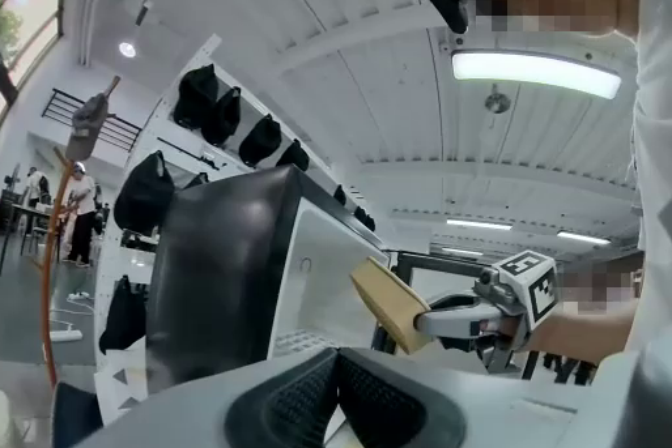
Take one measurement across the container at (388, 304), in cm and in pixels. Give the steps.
Physical size ≈ 15.0 cm
Edge pixels: (362, 264), (427, 343)
Apparent size = √((427 - 362)² + (343 - 264)²) = 102 px
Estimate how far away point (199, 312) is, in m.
0.19
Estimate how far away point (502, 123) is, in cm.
143.8
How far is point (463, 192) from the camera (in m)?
2.98
